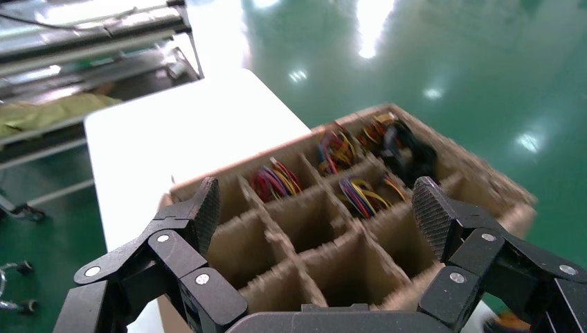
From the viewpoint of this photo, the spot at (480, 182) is 400 millimeters away.
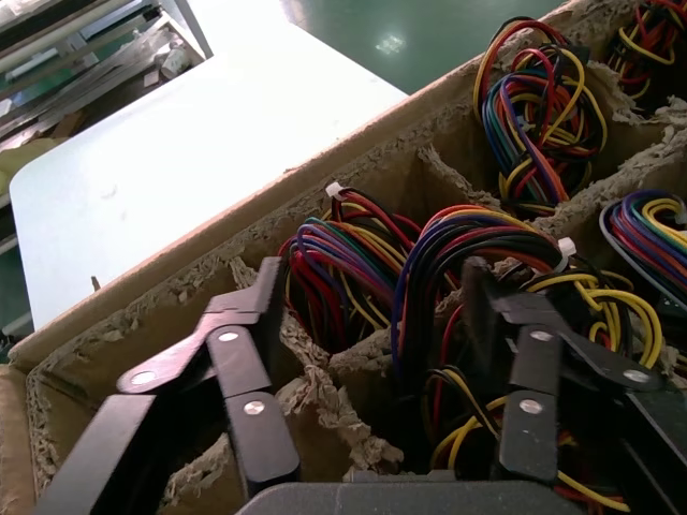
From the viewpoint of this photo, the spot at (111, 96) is 1505 millimeters away.
